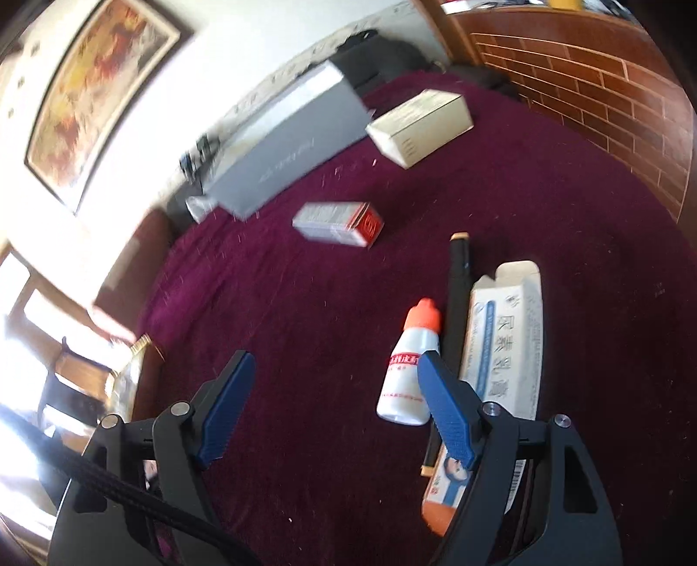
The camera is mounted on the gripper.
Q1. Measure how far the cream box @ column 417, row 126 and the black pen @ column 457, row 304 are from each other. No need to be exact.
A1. about 19 centimetres

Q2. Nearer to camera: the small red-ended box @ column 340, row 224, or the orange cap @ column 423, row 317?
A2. the orange cap

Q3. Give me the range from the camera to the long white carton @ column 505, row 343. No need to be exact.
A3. about 10 centimetres

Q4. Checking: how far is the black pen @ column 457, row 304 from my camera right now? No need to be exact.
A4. about 14 centimetres

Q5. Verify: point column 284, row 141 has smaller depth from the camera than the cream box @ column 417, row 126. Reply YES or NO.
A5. NO

